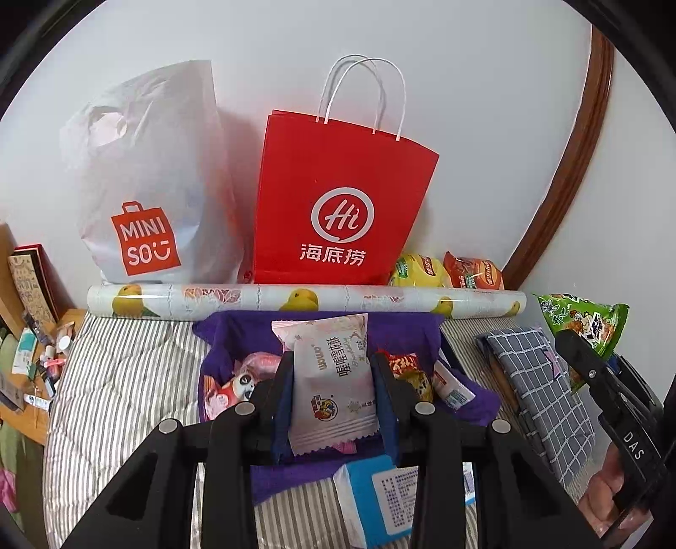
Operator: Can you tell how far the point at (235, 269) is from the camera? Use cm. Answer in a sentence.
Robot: Measured from the camera, the point at (235, 269) is 37.7 cm away.
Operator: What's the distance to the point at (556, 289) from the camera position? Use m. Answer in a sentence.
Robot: The point at (556, 289) sits 0.509 m from the camera.
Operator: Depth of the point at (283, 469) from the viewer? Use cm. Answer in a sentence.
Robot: The point at (283, 469) appears at a camera distance of 19.2 cm.
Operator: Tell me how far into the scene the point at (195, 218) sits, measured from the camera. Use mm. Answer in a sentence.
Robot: The point at (195, 218) has a depth from the camera of 264 mm.
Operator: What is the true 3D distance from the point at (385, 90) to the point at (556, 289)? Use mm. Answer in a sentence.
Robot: A straight line from the point at (385, 90) to the point at (556, 289) would be 639 mm long.
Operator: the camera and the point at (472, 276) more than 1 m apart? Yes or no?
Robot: No.
